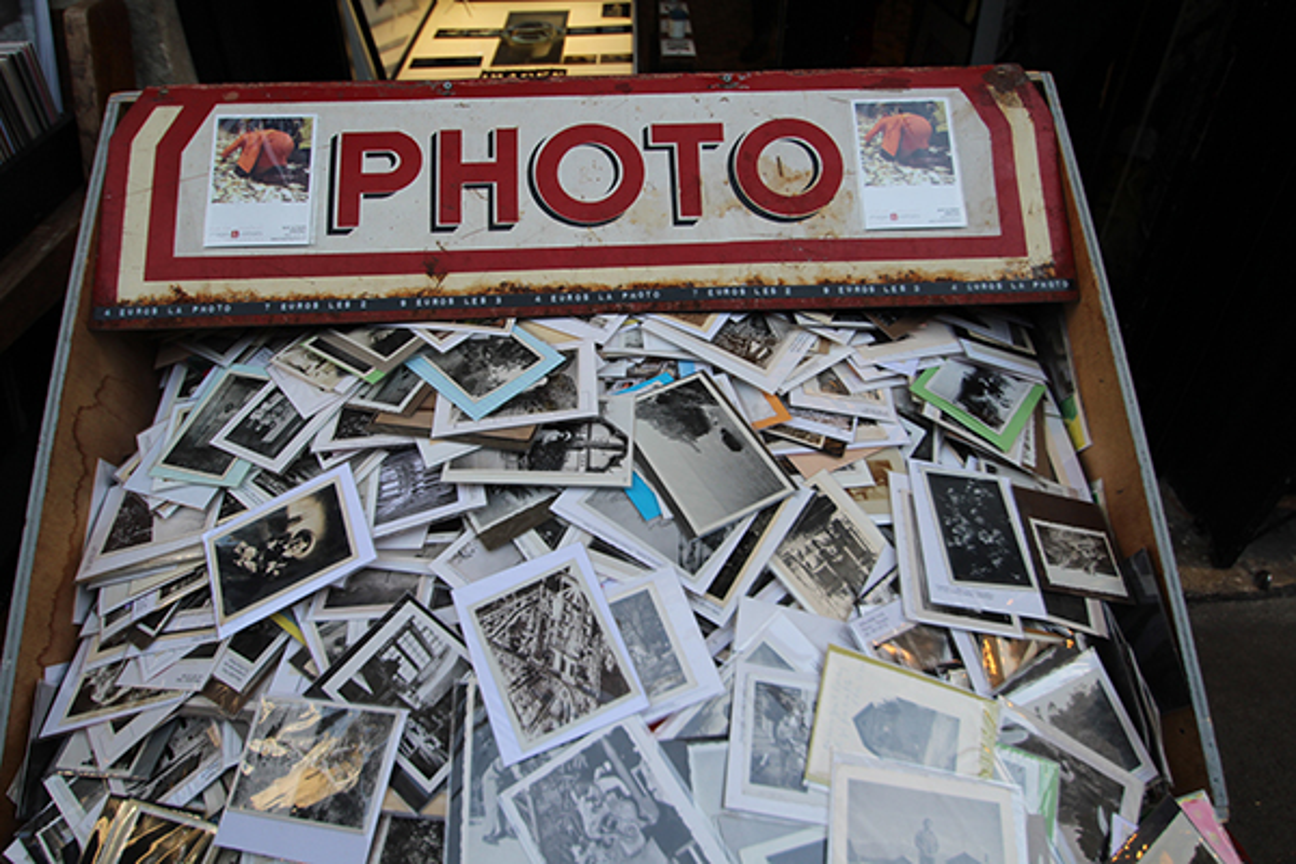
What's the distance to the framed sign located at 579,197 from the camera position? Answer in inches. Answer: 23.9 inches
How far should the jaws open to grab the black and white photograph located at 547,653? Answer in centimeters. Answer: 8.6 centimeters
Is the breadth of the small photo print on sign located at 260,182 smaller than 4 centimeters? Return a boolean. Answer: false
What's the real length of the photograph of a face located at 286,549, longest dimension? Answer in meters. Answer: 0.110 meters
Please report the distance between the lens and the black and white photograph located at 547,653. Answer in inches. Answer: 19.1 inches
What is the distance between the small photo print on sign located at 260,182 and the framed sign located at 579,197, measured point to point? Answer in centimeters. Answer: 23.2 centimeters
